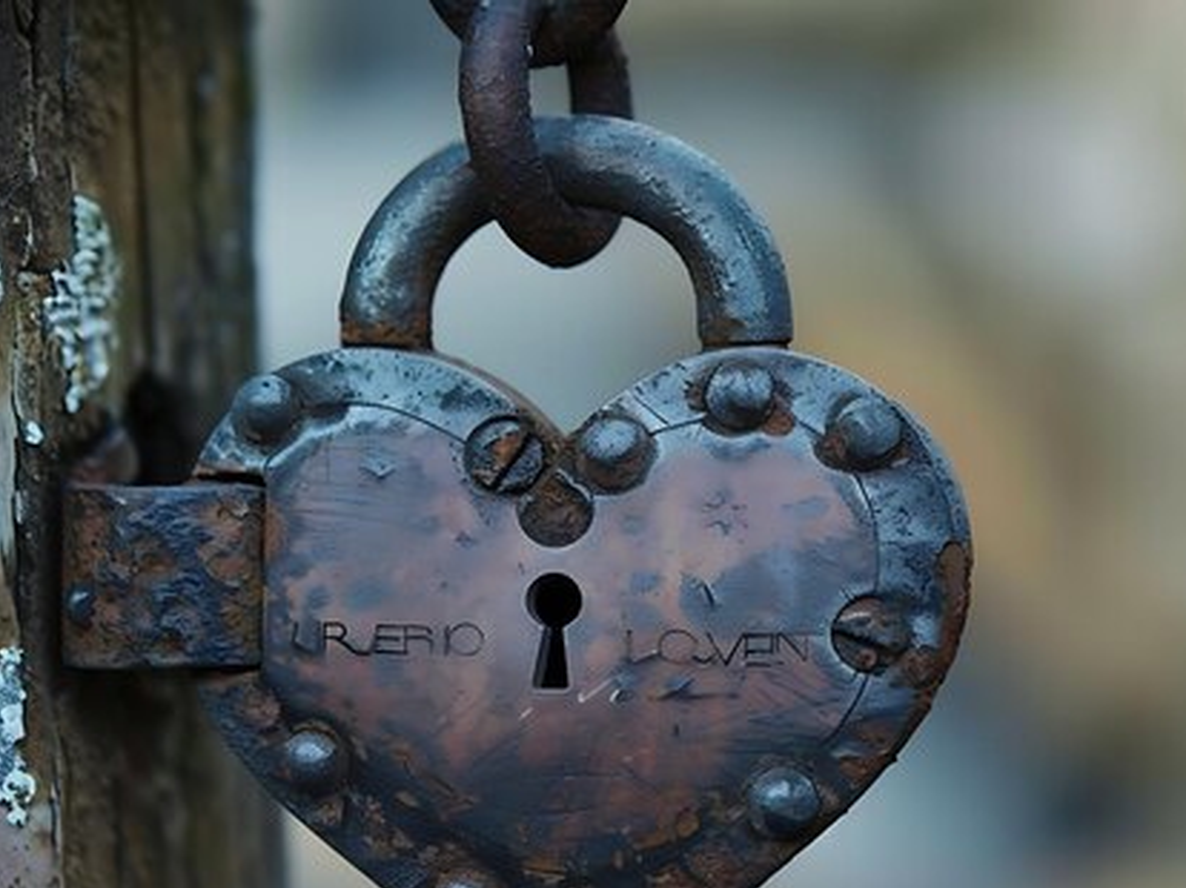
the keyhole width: 0.5 cm
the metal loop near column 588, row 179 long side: 4.4 cm
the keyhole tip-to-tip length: 1.2 cm
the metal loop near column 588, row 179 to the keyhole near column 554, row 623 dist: 4.8 cm
